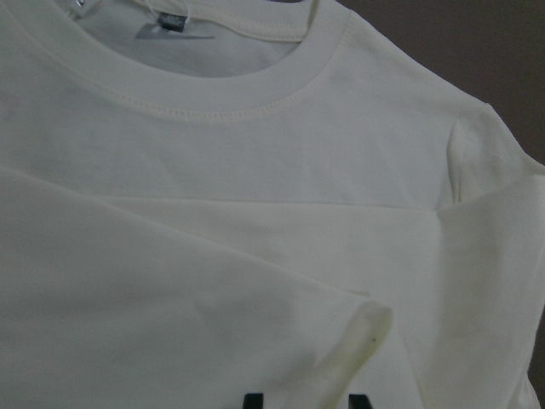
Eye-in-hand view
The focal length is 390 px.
1. Am I right that point column 238, row 374 is closer to the camera than point column 368, row 307, or not?
Yes.
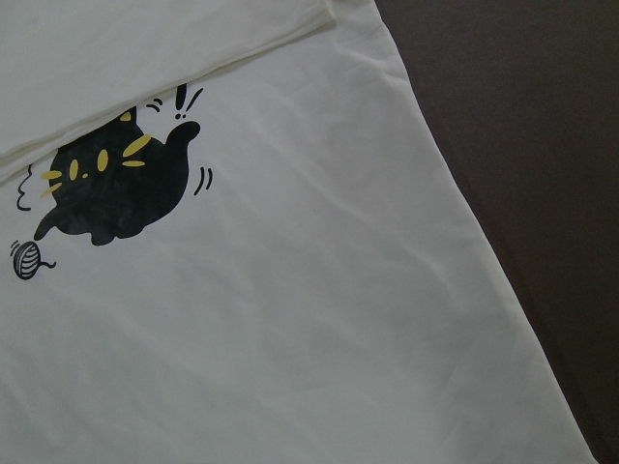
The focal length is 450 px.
2. Am I right that point column 361, row 209 is closer to the camera than point column 427, row 377, or not?
No.
